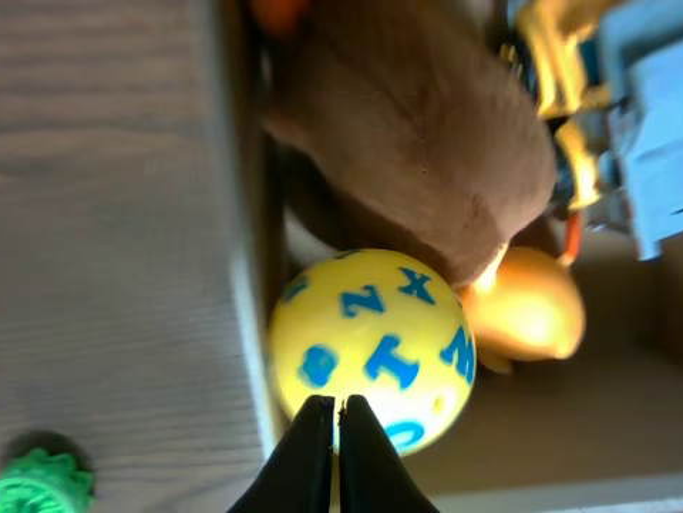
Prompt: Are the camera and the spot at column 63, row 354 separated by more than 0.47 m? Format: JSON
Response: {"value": false}

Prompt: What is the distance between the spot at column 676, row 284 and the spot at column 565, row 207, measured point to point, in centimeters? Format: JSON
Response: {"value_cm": 6.9}

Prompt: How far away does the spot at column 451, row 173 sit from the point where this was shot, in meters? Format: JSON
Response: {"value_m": 0.141}

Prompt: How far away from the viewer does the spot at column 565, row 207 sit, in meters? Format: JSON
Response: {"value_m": 0.207}

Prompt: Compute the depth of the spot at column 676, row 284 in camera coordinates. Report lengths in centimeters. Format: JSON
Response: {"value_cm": 21.9}

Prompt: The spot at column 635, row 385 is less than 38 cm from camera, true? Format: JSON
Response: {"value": true}

